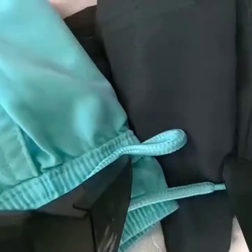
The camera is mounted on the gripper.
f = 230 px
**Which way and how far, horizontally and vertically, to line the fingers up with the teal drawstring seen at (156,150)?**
left 0.4 inches and up 0.4 inches

